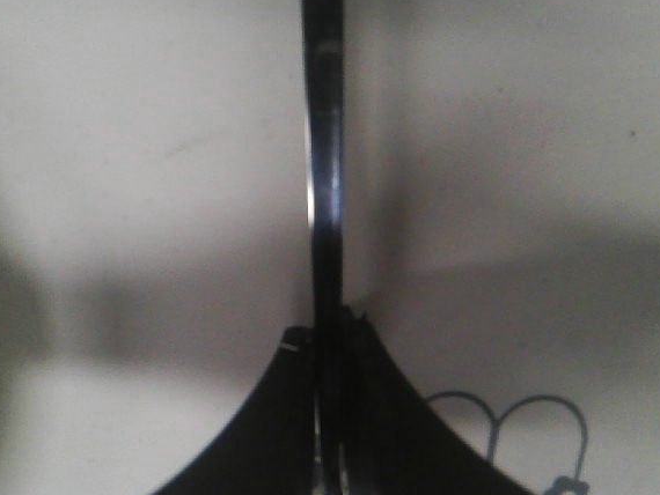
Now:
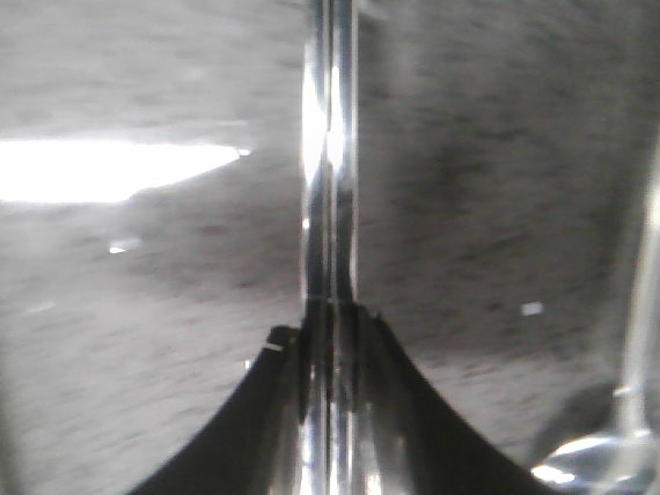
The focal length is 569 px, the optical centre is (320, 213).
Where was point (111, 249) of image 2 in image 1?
out of view
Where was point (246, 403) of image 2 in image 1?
on the gripper
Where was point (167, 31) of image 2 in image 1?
out of view
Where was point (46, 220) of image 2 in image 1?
out of view
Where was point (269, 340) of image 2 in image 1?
on the gripper
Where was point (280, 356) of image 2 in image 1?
on the gripper
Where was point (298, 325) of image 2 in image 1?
on the gripper
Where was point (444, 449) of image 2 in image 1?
on the gripper
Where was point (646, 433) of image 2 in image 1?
out of view
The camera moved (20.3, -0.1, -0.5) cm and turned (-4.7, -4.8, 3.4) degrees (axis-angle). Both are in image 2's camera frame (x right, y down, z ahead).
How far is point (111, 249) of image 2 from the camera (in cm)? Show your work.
Match in image 1: out of view, so can't triangulate
Depth ≈ 13.5 cm
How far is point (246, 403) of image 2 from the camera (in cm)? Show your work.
Match in image 1: it moves with the camera, so can't triangulate
Depth ≈ 8.4 cm
